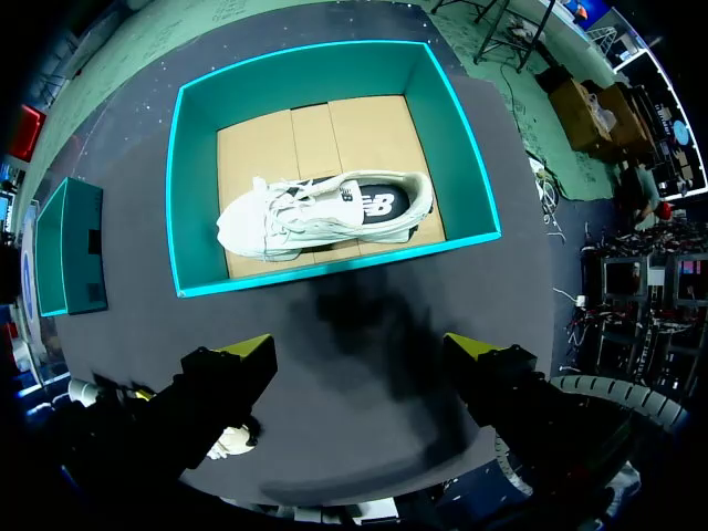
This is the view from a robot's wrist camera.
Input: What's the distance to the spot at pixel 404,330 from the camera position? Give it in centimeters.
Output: Somewhere near 36.0cm.
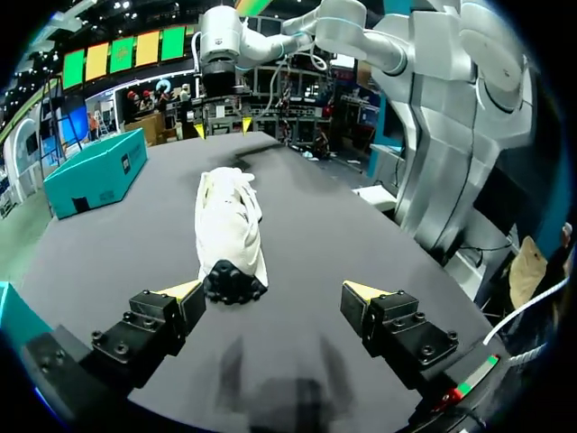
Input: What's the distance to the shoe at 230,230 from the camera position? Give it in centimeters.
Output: Somewhere near 17.8cm.
